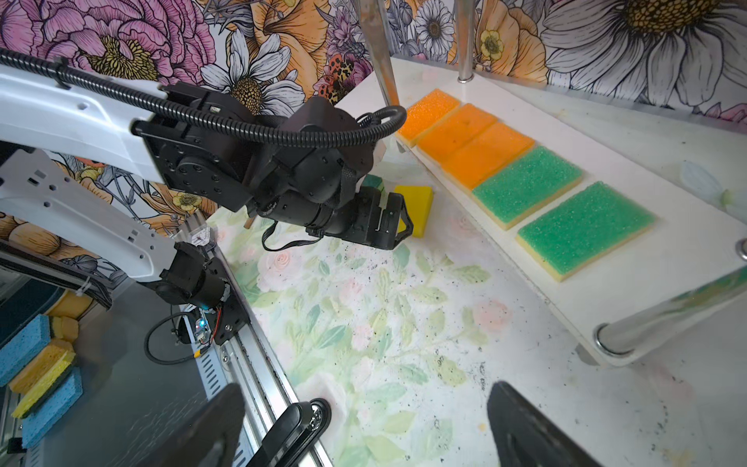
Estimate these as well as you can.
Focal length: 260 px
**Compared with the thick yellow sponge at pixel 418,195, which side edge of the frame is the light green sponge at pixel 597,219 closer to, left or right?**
right

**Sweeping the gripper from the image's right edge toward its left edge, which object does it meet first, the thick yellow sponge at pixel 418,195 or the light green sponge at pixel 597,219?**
the light green sponge

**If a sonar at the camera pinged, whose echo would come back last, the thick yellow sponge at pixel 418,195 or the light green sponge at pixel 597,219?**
the thick yellow sponge

